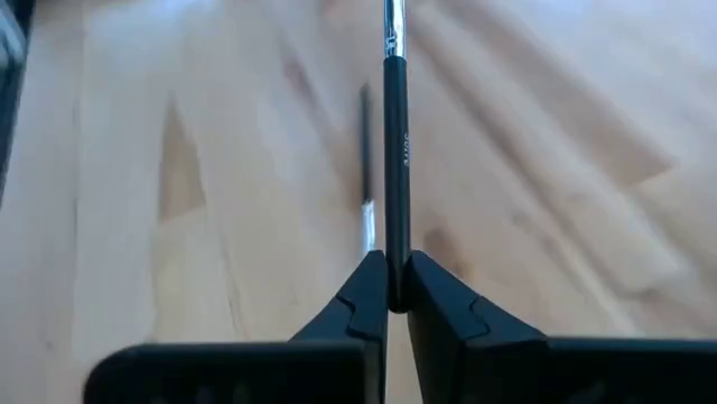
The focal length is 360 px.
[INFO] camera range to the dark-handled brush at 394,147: 11.0 cm
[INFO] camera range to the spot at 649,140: 22.4 cm
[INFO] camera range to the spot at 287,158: 24.0 cm
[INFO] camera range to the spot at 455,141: 23.6 cm
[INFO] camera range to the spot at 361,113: 25.6 cm
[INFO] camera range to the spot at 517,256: 19.2 cm
